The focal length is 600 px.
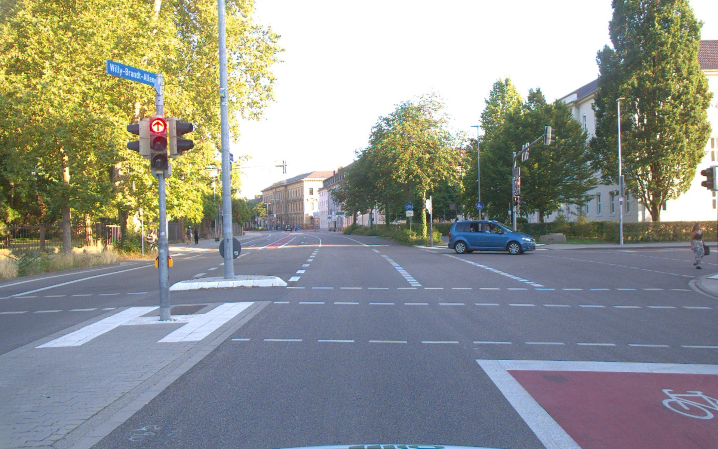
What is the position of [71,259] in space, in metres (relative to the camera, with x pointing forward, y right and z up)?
(26.36, -12.81, -1.63)

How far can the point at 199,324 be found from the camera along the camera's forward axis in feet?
30.5

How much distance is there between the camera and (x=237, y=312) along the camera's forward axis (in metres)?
10.5

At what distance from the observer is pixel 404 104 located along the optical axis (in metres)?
51.7

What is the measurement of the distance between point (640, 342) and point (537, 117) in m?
40.2

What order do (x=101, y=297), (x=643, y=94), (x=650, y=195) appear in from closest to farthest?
(x=101, y=297) → (x=643, y=94) → (x=650, y=195)

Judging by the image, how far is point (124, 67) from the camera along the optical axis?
365 inches

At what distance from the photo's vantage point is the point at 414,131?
41.6 metres

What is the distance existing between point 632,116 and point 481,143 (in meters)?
13.7

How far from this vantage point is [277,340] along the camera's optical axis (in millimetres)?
7993

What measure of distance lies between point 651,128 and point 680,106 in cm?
204

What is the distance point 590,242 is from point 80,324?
1349 inches

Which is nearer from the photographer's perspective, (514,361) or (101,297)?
(514,361)

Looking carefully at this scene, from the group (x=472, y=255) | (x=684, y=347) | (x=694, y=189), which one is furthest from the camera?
(x=694, y=189)

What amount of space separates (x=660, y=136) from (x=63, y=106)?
3632 cm

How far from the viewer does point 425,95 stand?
43774mm

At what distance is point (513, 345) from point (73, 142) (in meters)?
23.9

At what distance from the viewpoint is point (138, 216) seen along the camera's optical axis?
123ft

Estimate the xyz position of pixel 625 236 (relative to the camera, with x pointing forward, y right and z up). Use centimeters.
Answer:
(3830, 1654, -92)

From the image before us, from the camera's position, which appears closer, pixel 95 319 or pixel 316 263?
pixel 95 319

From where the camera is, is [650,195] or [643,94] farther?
[650,195]

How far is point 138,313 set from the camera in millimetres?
11022

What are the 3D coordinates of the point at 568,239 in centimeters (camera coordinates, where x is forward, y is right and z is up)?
(4120, 1389, -123)
